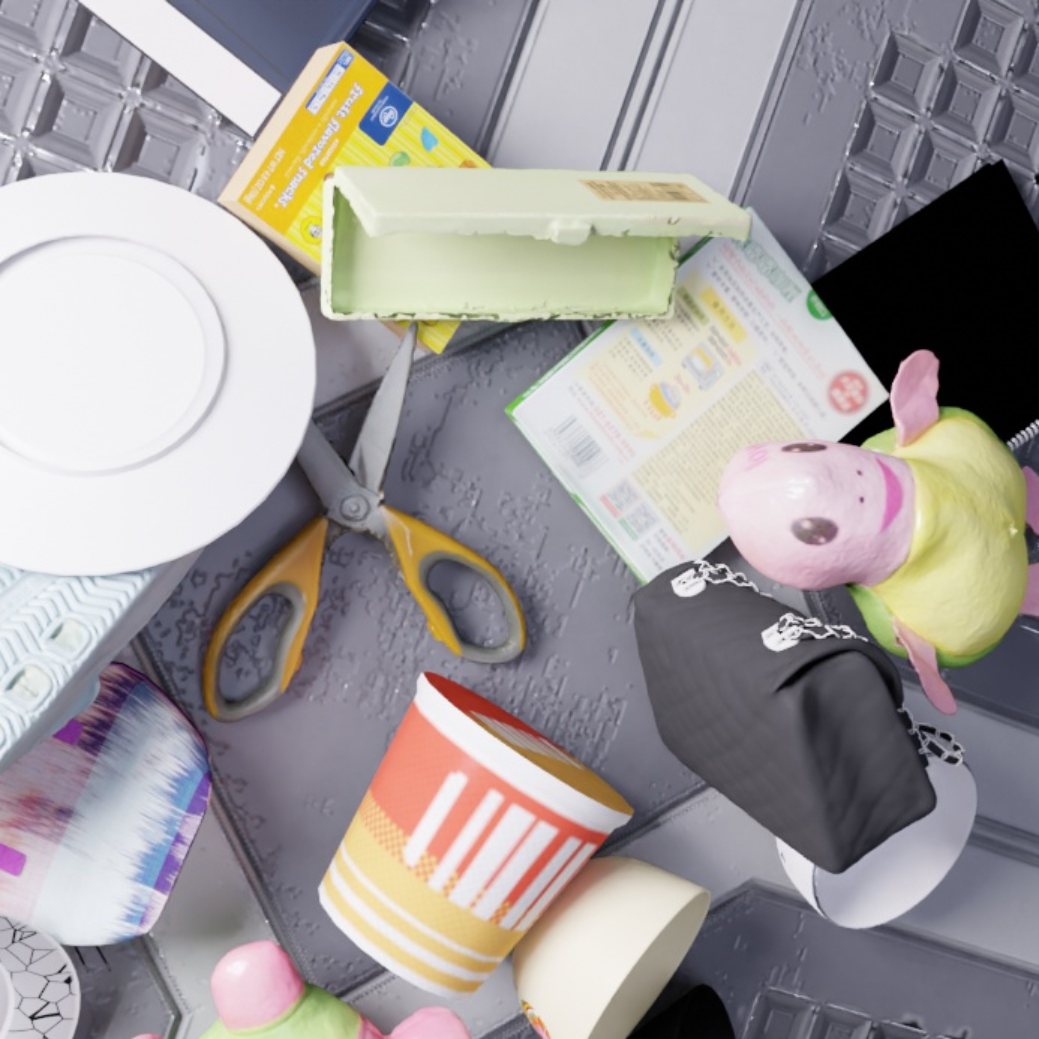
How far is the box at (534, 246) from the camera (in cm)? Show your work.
Edges: (322, 238), (747, 238)
Actual size ≈ 20.2 cm
Size in pixels = 747 − 322 = 425 px
Focal length ≈ 1380 px
Depth = focal length × actual size / size in pixels = 1380 × 20.2 / 425 = 65.6 cm
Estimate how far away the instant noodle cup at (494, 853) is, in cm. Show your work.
Edges: (534, 729), (371, 958)
Actual size ≈ 14.2 cm
Size in pixels = √((534 − 371)² + (958 − 729)²) = 281 px
Depth = focal length × actual size / size in pixels = 1380 × 14.2 / 281 = 69.7 cm
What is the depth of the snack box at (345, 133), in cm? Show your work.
Edges: (338, 42), (489, 167)
Actual size ≈ 9.6 cm
Size in pixels = √((489 − 338)² + (167 − 42)²) = 196 px
Depth = focal length × actual size / size in pixels = 1380 × 9.6 / 196 = 67.6 cm
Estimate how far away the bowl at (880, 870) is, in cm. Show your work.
Edges: (791, 883), (975, 783)
Actual size ≈ 11.7 cm
Size in pixels = √((975 − 791)² + (883 − 783)²) = 209 px
Depth = focal length × actual size / size in pixels = 1380 × 11.7 / 209 = 77.3 cm
